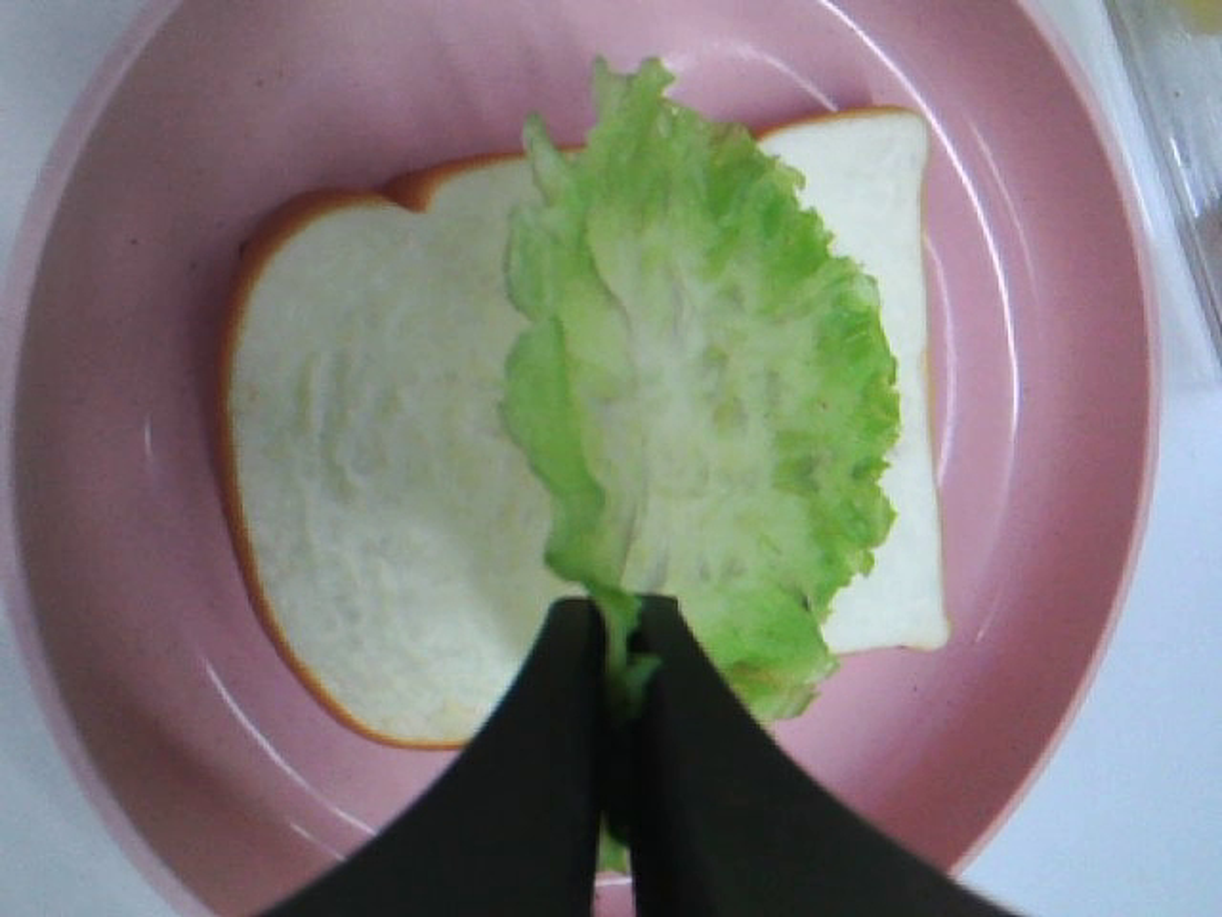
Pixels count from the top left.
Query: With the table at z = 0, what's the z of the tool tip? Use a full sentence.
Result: The tool tip's height over the table is 0.066 metres.
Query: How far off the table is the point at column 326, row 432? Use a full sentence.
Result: Relative to the table, the height of the point at column 326, row 432 is 0.027 metres.
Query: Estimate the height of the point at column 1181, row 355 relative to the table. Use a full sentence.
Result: The point at column 1181, row 355 is 0.000 metres above the table.
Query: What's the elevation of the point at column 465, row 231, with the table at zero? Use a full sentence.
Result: The point at column 465, row 231 is 0.027 metres above the table.
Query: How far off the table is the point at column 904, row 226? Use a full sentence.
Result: Relative to the table, the height of the point at column 904, row 226 is 0.025 metres.
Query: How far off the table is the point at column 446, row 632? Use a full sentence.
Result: Measured up from the table, the point at column 446, row 632 is at 0.029 metres.
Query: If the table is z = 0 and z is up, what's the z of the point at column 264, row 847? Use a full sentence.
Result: The point at column 264, row 847 is 0.018 metres above the table.
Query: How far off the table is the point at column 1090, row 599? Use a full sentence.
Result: The point at column 1090, row 599 is 0.029 metres above the table.
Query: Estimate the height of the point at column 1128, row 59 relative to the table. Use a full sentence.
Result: The point at column 1128, row 59 is 0.000 metres above the table.
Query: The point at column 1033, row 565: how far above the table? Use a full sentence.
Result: Measured up from the table, the point at column 1033, row 565 is at 0.019 metres.
